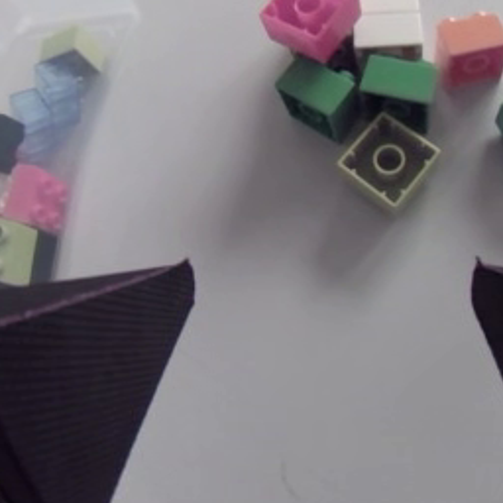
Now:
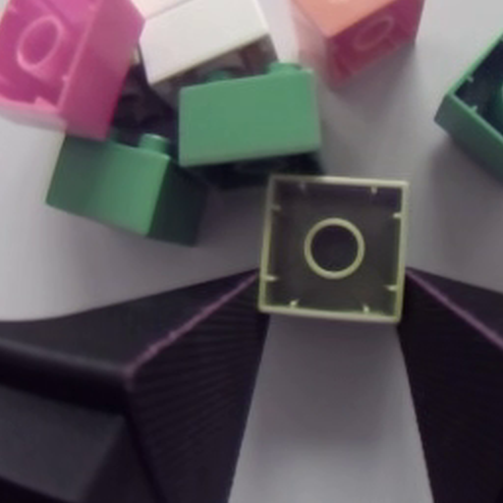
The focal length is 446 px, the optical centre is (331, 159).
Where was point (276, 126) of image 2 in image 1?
[412, 87]
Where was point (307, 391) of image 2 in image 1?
[371, 245]
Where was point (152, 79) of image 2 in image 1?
[356, 45]
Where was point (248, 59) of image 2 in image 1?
[406, 53]
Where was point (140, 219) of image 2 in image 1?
[329, 107]
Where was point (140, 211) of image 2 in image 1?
[330, 103]
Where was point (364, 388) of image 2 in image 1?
[404, 254]
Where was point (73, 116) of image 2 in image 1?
[318, 45]
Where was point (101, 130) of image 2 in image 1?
[324, 59]
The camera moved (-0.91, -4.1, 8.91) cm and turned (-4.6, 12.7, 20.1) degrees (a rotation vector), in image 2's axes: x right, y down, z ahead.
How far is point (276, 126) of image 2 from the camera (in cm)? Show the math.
Match in image 1: (412, 87)
Lens distortion: small
Corrected for the turn = (412, 87) rotated by (4.6, -12.7, -20.1) degrees = (279, 45)
Parallax in y = 45 − 126 = -81 px
Pixels from centre = 45 − 159 = -114 px
Depth = (focal length × move down − pixels from centre × move ahead) / parallax = (446 × (-4.1) − (-114) × 8.91) / (-81) = (-1828.6 − (-1015.74)) / (-81) = -812.86 / (-81) = 10.0 cm
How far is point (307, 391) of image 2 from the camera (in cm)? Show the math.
Match in image 1: (371, 245)
Lens distortion: too large to triangulate
Estimated depth ≈ 10.8 cm
